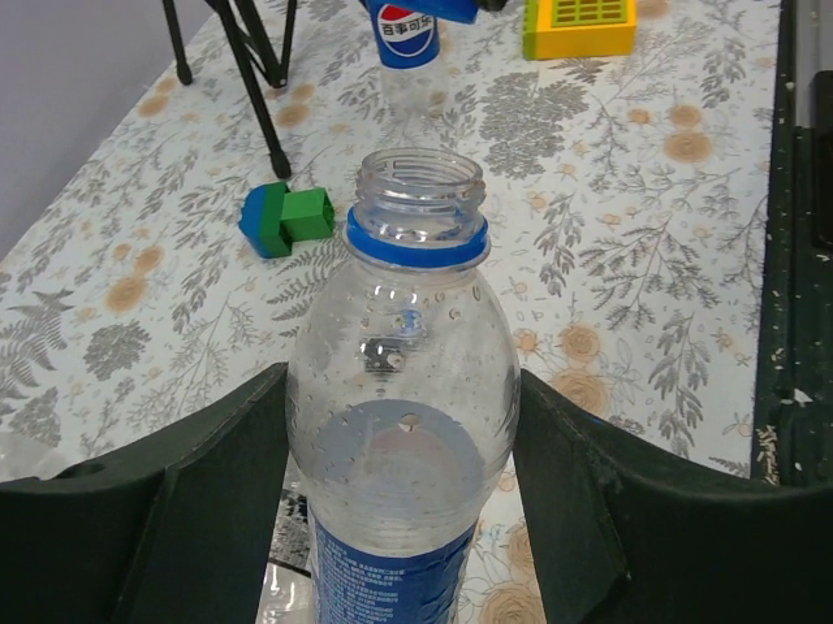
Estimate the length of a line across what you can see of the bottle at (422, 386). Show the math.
True size ~ 5.7 cm
Edge pixels: (288, 386), (518, 386)
Size in pixels = 518 - 288 = 230 px
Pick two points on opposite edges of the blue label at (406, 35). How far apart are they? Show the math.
True size ~ 5.6 cm
Edge pixels: (375, 35), (437, 35)
Size in pixels = 437 - 375 = 62 px
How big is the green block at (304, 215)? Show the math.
True size ~ 4.8 cm
Edge pixels: (281, 219), (333, 211)
Size in pixels = sqrt((333 - 281)**2 + (219 - 211)**2) = 53 px
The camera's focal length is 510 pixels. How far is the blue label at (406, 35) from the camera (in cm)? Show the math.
Distance from the camera = focal length * true size / size in pixels = 510 * 5.6 / 62 = 46.1 cm
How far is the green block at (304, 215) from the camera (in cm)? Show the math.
Distance from the camera = focal length * true size / size in pixels = 510 * 4.8 / 53 = 46.2 cm
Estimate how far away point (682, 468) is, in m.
0.08
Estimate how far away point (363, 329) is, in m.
0.11
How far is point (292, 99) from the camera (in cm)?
58.8
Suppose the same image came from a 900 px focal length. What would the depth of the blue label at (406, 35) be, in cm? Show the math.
Distance from the camera = focal length * true size / size in pixels = 900 * 5.6 / 62 = 81.3 cm
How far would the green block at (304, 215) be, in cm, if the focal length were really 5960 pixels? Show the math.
Distance from the camera = focal length * true size / size in pixels = 5960 * 4.8 / 53 = 539.8 cm
